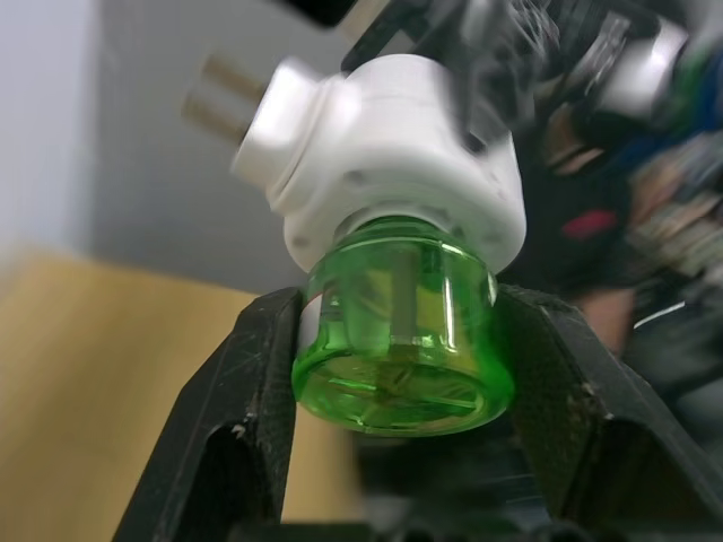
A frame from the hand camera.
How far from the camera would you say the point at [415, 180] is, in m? 0.087 meters, roughly.
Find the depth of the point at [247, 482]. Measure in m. That's 0.062 meters.
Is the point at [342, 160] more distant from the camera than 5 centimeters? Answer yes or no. Yes.
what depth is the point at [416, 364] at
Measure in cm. The depth is 6.8 centimeters.
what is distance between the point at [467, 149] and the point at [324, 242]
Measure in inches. roughly 1.5 inches
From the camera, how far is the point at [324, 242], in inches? Approximately 4.0 inches.
